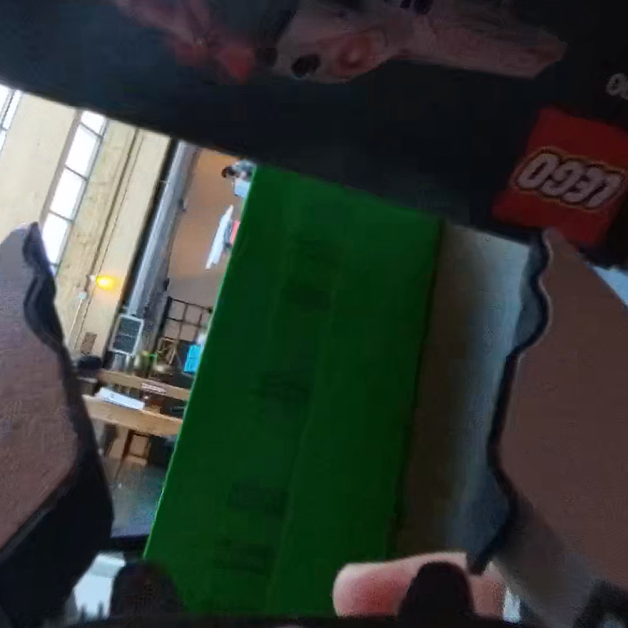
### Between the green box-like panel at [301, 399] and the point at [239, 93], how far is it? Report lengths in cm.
15.7 centimeters

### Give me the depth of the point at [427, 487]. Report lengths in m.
0.246 meters

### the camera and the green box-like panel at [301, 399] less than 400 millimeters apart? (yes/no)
yes

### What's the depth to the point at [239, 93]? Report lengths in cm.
13.3 centimeters

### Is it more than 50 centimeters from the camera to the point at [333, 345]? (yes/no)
no

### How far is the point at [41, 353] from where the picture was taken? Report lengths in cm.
8.8 centimeters

